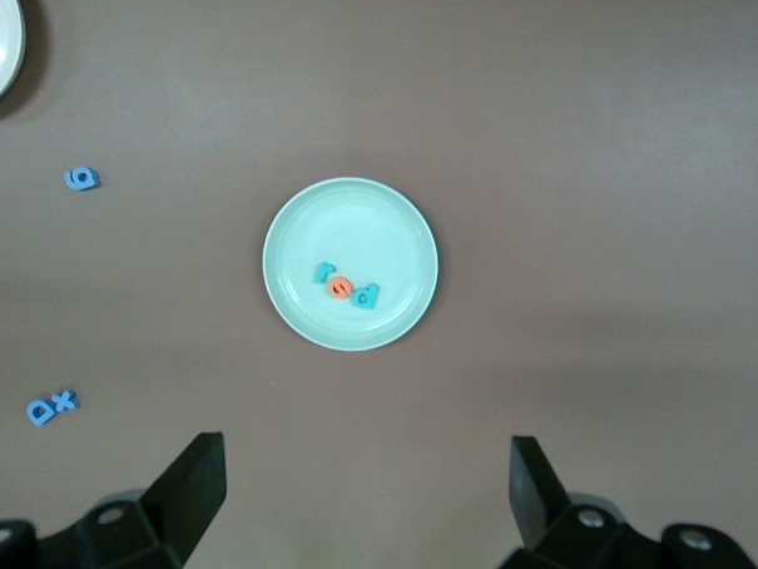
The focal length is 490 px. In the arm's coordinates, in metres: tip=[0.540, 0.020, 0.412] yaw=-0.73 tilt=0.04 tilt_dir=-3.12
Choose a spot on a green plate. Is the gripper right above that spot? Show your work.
Green plate: pixel (302, 226)
Where the gripper would land: (400, 272)
Error right in the picture ≈ -0.112 m
Error up in the picture ≈ 0.055 m
Picture right, in the arm's axes = (cos(yaw), sin(yaw)) = (cos(-0.73), sin(-0.73)) = (0.745, -0.667)
Picture up, in the arm's axes = (-sin(yaw), cos(yaw)) = (0.667, 0.745)
Move = error right · picture right + error up · picture up = -0.112 · (0.745, -0.667) + 0.055 · (0.667, 0.745) = (-0.047, 0.116) m
Target = tip + move = (0.540, 0.020) + (-0.047, 0.116) = (0.493, 0.136) m
Distance to move = √((-0.047)² + 0.116²) = 0.125 m
Lined up (within 0.02 m)? 0.125 ≥ 0.02, so no
